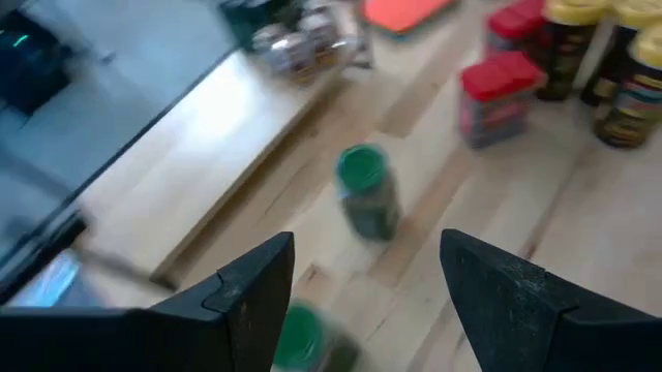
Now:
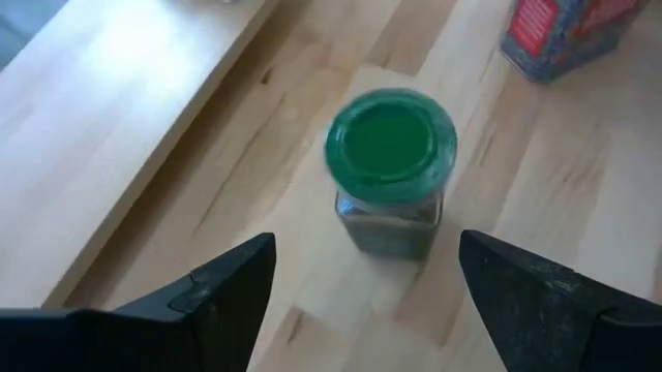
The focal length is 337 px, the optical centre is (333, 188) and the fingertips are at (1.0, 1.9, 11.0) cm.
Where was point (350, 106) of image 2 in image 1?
[350, 149]
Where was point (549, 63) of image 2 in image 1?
[476, 139]
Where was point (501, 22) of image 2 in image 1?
[454, 115]
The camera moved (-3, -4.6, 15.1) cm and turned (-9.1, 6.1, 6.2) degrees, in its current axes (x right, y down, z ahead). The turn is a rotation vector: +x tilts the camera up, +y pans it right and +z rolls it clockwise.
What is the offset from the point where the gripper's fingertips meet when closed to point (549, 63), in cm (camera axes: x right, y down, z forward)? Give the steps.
Match in image 1: (476, 139)
Lens distortion: small
Corrected for the turn = (476, 139) rotated by (9.1, -6.1, -6.2) degrees = (431, 72)
Shift in x = 431 - 549 = -118 px
Pixels from centre = 431 - 333 = 98 px
Depth = (focal length · move right - pixels from centre · move ahead) / shift = (337 · (-3) - 98 · 15.1) / (-118) = (-1011 - 1479.8) / (-118) = -2490.8 / (-118) = 21.1 cm
Right of the camera ≈ 13.8 cm
Down from the camera ≈ -8.0 cm
Offset = (right, down, depth) - fingertips = (13.8, -8.0, 21.1) - (1.0, 1.9, 11.0) = (12.8, -9.9, 10.1) cm
Between the fingers? no
